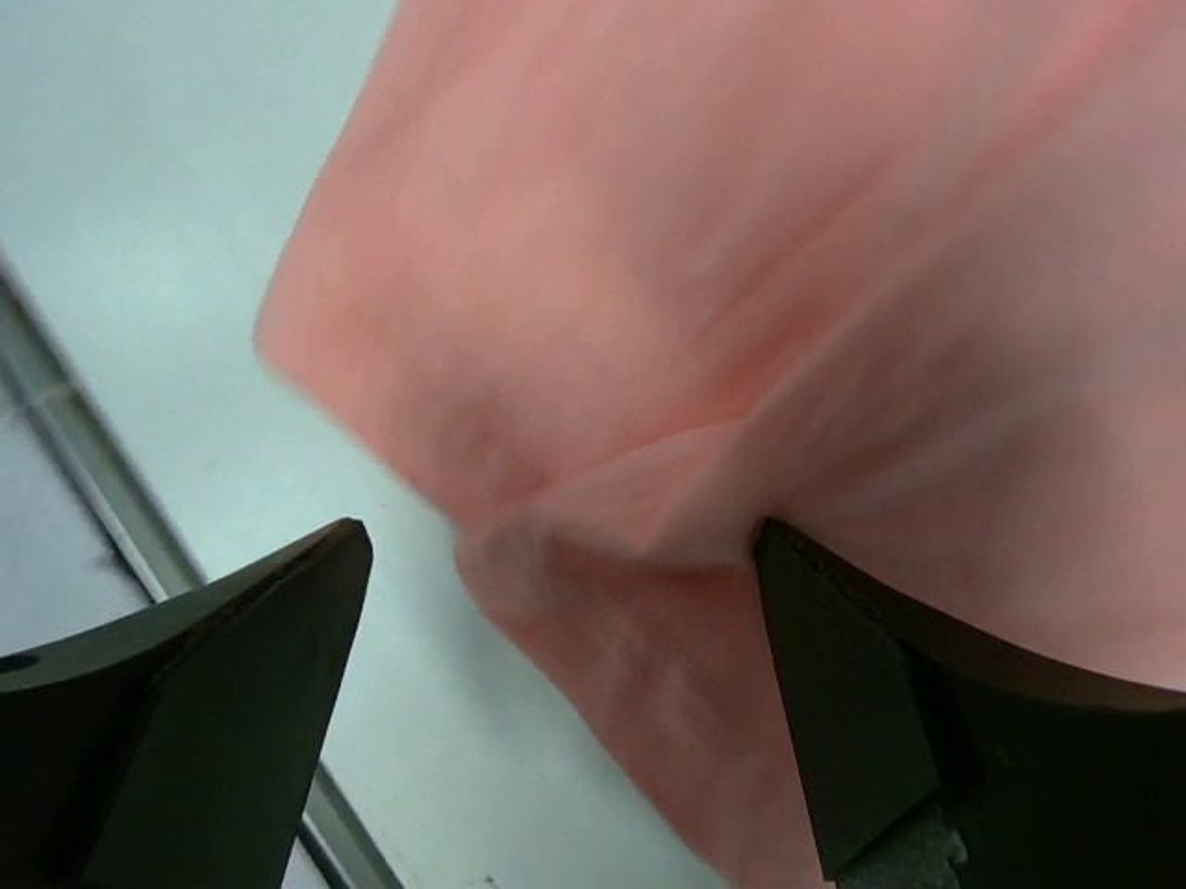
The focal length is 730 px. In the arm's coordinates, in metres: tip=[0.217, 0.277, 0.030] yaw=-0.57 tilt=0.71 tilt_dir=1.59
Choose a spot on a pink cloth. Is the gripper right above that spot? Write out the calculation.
Pink cloth: pixel (649, 276)
Spot straight below the gripper: (590, 514)
Offset right in the image: about 0.011 m
Offset up in the image: about 0.051 m
Image right, in the arm's axes = (cos(yaw), sin(yaw)) = (cos(-0.57), sin(-0.57)) = (0.842, -0.540)
Image up, in the arm's axes = (-sin(yaw), cos(yaw)) = (0.540, 0.842)
Move = offset right * image right + offset up * image up = 0.011 * (0.842, -0.540) + 0.051 * (0.540, 0.842) = (0.037, 0.037) m
New position = tip + move = (0.217, 0.277) + (0.037, 0.037) = (0.254, 0.314) m
Distance to move = sqrt(0.037^2 + 0.037^2) = 0.052 m
Lined up (within 0.02 m)? 0.052 >= 0.02, so no
